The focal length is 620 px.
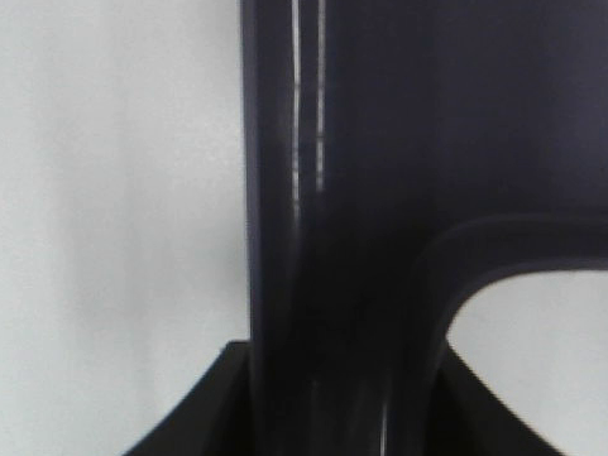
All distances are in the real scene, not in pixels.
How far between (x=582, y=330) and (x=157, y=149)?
12.7 centimetres

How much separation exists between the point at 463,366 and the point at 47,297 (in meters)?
0.121

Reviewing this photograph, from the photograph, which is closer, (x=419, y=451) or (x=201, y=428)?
(x=201, y=428)

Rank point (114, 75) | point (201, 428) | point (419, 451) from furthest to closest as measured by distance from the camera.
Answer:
point (114, 75)
point (419, 451)
point (201, 428)

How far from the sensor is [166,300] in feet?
0.575

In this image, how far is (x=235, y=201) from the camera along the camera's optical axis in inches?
6.65

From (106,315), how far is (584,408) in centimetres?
13.8

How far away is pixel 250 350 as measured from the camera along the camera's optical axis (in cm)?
11.4

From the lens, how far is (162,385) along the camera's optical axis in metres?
0.180

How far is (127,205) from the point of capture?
17.0cm

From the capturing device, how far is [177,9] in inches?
6.27

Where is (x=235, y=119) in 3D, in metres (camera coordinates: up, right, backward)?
(0.029, -0.018, -0.164)

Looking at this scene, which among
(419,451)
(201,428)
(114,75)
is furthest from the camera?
(114,75)

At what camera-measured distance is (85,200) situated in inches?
6.69

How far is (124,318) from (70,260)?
21 millimetres

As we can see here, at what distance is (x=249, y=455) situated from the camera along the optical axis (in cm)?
11.1

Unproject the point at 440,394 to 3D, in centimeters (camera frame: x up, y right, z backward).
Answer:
(-2.6, 2.1, -9.7)

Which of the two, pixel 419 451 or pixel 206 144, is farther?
pixel 206 144

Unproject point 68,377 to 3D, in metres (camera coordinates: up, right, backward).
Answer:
(-0.042, -0.066, -0.180)

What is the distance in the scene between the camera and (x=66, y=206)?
0.559 ft

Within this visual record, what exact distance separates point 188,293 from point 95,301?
0.026 meters

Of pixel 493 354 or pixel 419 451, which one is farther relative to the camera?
pixel 493 354

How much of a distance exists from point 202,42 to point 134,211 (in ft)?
0.158
